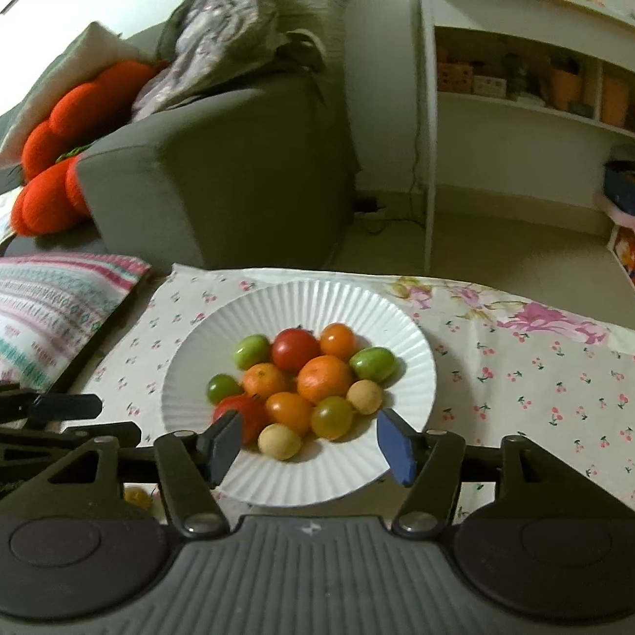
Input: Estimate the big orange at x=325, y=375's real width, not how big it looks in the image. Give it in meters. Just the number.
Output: 0.042
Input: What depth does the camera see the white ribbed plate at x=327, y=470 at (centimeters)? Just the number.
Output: 22.3
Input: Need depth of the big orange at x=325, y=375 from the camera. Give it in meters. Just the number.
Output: 0.262
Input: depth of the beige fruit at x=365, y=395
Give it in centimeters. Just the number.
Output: 24.7
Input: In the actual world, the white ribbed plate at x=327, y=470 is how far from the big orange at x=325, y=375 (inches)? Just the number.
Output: 2.7
